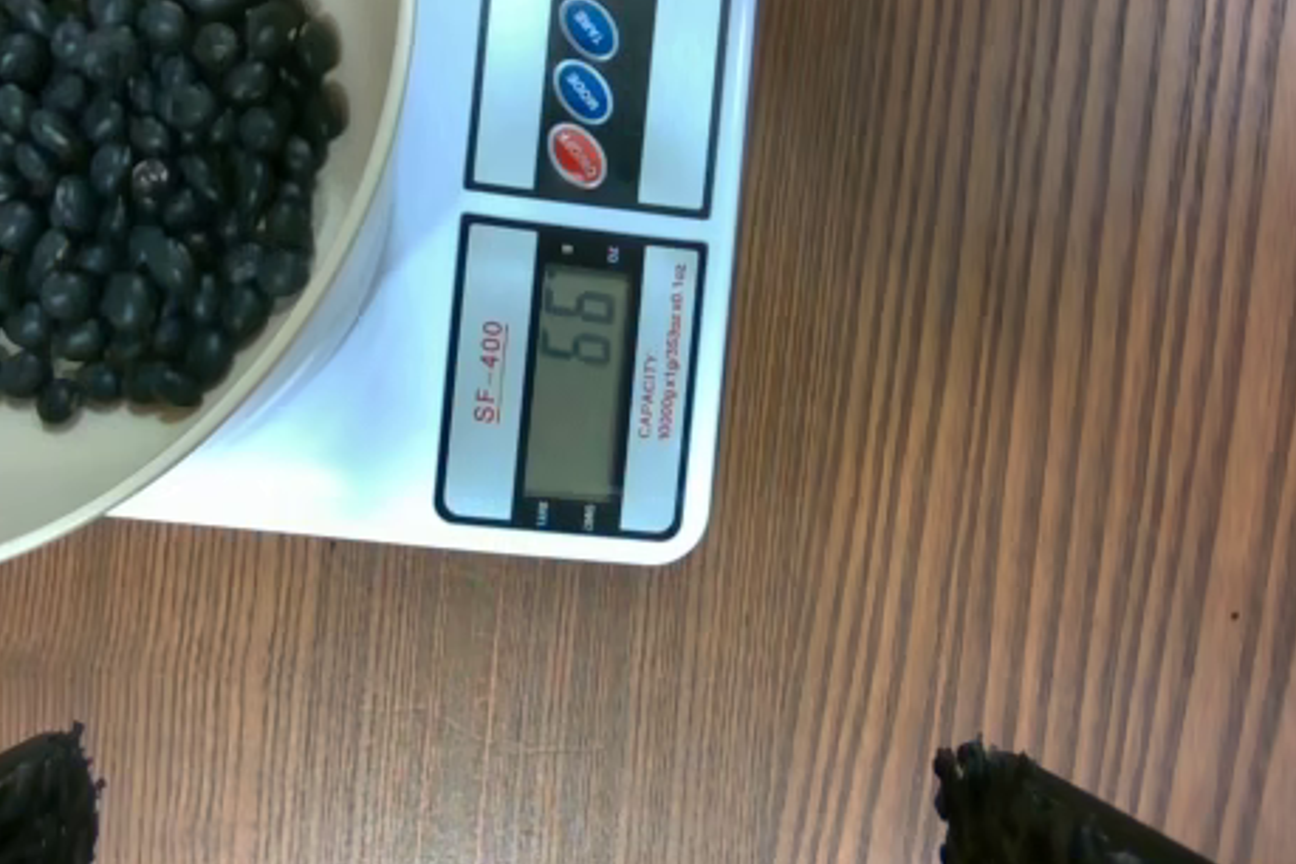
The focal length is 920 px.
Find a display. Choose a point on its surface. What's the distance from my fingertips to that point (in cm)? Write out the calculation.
Where the fingertips would meet: at (534, 790), depth ≈ 9.5 cm
Display: at (574, 419), depth ≈ 20.4 cm
Forward = object depth − fingertip depth = 20.4 − 9.5 = 10.9 cm
Right of the fingertips ≈ 0.8 cm
Down from the fingertips ≈ -4.4 cm
Total distance = √(forward² + right² + down²) = √(10.9² + 0.8² + (-4.4)²) = 11.8 cm
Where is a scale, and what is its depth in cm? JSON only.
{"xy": [504, 419], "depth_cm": 20.2}
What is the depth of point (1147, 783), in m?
0.220
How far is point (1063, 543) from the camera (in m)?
0.219
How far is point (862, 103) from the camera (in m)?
0.218
